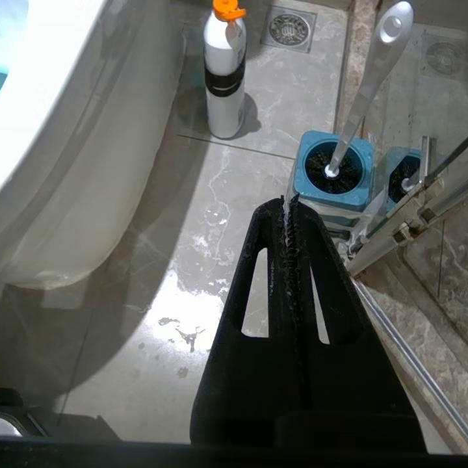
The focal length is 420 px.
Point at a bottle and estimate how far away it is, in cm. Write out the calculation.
Pixel: (225, 72)
Edge pixels: (204, 69), (245, 69)
Size in pixels = 245 − 204 = 41 px
Actual size ≈ 5.9 cm
Depth = focal length × actual size / size in pixels = 420 × 5.9 / 41 = 60.4 cm
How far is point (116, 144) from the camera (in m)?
0.603
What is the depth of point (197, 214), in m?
0.718
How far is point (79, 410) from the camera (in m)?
0.623
